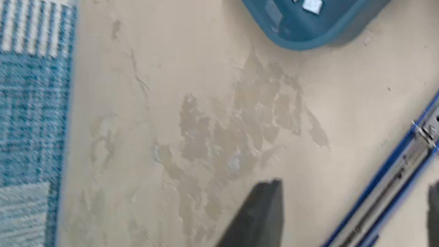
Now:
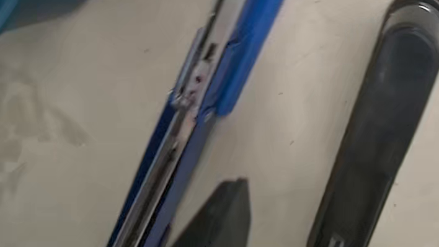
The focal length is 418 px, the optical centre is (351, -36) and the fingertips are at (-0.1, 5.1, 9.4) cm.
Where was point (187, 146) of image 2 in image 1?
[417, 169]
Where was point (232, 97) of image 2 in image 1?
out of view
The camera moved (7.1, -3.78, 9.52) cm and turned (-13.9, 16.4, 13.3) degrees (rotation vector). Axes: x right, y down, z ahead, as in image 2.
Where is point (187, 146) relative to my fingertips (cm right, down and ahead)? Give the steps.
Same point in image 1: (417, 169)
Lens distortion: small
Without the rotation = (417, 169) rotated by (13.9, -16.4, -13.3) degrees = (327, 48)
Shift in x = 327 - 187 = 140 px
Pixels from centre = 327 - 351 = -24 px
Depth = (focal length × move right - pixels from centre × move ahead) / shift = (418 × 7.1 - (-24) × 9.52) / 140 = (2967.8 - (-228.48)) / 140 = 3196.28 / 140 = 22.8 cm
Right of the camera ≈ -9.0 cm
Down from the camera ≈ 9.3 cm
Offset = (right, down, depth) - fingertips = (-9.0, 9.3, 22.8) - (-0.1, 5.1, 9.4) = (-8.9, 4.2, 13.4) cm
Between the fingers? no
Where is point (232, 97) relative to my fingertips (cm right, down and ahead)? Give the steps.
Same point in image 1: out of view, so can't triangulate
Depth by eye ≈ 24.5 cm
Right of the camera ≈ -7.0 cm
Down from the camera ≈ 7.3 cm
Offset = (right, down, depth) - fingertips = (-7.0, 7.3, 24.5) - (-0.1, 5.1, 9.4) = (-6.9, 2.2, 15.1) cm
Between the fingers? no
